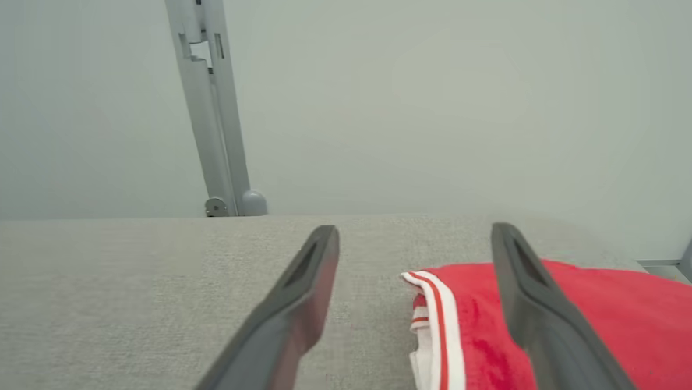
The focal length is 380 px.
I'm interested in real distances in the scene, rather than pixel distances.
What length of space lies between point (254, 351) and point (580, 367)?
5.8 cm

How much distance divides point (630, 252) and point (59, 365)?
36.54 inches

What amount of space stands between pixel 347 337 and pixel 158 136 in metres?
0.539

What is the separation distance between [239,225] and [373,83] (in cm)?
34.2

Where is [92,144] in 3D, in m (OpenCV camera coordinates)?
(-0.404, -0.080, 0.670)

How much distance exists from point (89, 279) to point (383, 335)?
0.226 metres

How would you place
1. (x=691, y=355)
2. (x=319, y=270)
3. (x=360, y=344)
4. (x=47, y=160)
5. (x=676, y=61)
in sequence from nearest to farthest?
(x=319, y=270)
(x=691, y=355)
(x=360, y=344)
(x=676, y=61)
(x=47, y=160)

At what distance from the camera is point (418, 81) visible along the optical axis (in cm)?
61.4

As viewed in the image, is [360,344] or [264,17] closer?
[360,344]

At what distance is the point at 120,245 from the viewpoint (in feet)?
1.172

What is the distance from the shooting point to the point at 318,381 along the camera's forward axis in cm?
22.3

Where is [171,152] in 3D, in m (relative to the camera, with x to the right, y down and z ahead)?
(-0.282, -0.069, 0.673)

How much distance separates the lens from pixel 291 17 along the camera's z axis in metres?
0.583

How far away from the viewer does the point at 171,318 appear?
27.0 cm

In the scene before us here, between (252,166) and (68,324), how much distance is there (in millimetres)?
450

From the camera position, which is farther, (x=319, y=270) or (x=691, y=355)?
(x=691, y=355)

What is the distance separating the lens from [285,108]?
0.646m

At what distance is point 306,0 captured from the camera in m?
0.572

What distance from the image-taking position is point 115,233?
377mm

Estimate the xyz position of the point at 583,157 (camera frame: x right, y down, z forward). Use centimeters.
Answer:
(43.3, -7.0, 65.8)

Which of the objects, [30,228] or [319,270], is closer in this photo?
[319,270]

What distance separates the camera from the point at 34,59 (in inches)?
24.07

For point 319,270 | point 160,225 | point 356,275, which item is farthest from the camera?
point 160,225
